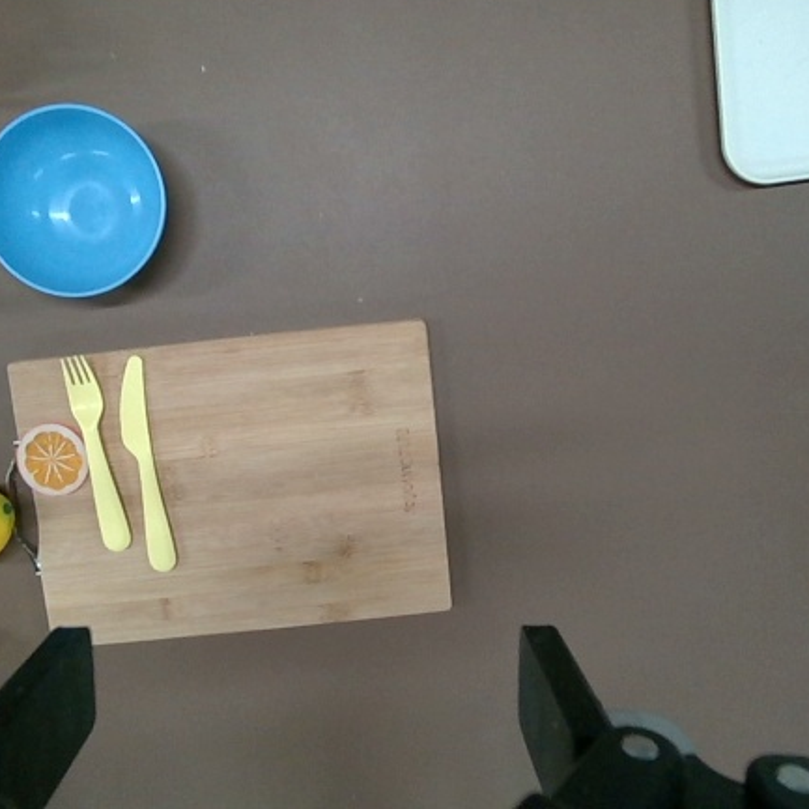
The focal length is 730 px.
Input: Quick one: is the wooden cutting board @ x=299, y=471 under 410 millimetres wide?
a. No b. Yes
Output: b
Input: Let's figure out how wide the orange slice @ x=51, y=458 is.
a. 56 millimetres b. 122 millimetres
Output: a
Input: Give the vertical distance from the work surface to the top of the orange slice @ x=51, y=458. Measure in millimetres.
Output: 17 millimetres
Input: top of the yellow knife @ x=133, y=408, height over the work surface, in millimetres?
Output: 16 millimetres
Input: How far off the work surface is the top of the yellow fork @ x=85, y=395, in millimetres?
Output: 19 millimetres
